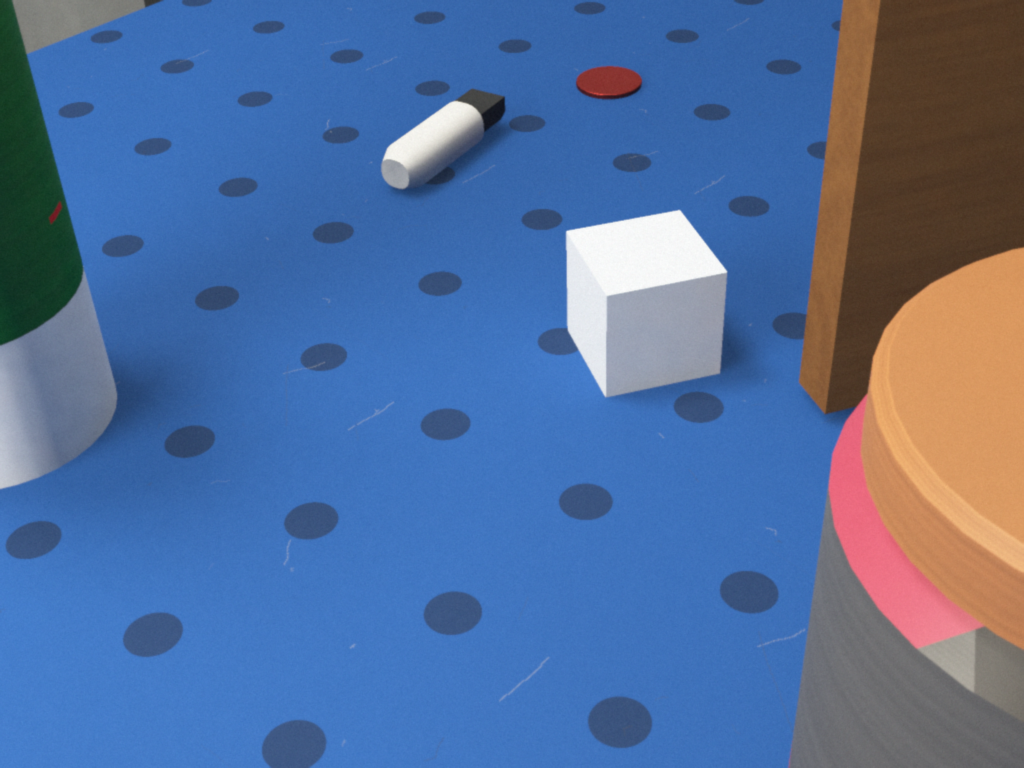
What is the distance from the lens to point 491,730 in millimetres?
276

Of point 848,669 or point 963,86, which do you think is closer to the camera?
point 848,669

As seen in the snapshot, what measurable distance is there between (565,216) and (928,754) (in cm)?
27.8

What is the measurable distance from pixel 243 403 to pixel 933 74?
18.9 cm

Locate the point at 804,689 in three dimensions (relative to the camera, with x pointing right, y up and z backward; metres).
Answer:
(0.045, -0.047, -0.214)

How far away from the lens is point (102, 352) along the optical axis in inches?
13.94

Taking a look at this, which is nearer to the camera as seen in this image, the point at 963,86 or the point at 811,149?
the point at 963,86

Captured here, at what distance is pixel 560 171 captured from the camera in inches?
17.90

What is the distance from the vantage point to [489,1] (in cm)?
57.0

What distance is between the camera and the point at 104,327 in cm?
39.3

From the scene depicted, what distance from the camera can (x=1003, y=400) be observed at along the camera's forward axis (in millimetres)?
175

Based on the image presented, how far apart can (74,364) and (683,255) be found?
155 millimetres

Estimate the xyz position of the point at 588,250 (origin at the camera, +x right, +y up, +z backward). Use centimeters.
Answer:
(2.0, 3.5, -35.6)

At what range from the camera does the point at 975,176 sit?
0.315 metres

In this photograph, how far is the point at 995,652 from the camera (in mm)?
163

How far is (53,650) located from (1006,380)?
0.209 m

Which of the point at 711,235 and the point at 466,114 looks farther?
the point at 466,114
